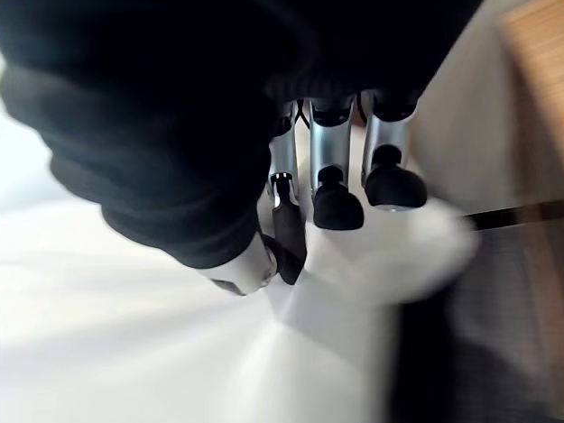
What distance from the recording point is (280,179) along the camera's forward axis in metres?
0.15

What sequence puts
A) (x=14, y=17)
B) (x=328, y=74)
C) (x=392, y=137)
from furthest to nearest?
(x=392, y=137)
(x=328, y=74)
(x=14, y=17)

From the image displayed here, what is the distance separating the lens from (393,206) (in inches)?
4.91

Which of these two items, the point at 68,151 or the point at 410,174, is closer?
the point at 68,151

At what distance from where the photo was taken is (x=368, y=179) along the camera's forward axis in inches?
5.24

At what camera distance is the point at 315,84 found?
0.224 ft

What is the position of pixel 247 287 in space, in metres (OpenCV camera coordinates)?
(-0.013, 0.028, 0.104)

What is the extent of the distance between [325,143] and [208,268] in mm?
79

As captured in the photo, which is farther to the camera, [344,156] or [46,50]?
[344,156]

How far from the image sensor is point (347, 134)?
0.14 meters

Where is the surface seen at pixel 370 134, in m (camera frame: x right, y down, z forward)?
(0.037, -0.032, 0.125)

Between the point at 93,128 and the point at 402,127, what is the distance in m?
0.11

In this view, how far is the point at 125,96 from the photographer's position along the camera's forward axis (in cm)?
4.0

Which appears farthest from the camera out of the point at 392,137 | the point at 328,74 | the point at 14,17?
the point at 392,137

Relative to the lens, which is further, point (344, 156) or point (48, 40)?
point (344, 156)

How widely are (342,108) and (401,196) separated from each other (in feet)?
0.14

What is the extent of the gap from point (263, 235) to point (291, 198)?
0.131ft

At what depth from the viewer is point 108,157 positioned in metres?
0.05

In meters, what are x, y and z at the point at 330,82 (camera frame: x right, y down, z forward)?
(0.011, -0.030, 0.070)

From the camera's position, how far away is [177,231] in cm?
6.4

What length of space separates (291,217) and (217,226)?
0.08 meters

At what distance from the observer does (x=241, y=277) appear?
97 millimetres
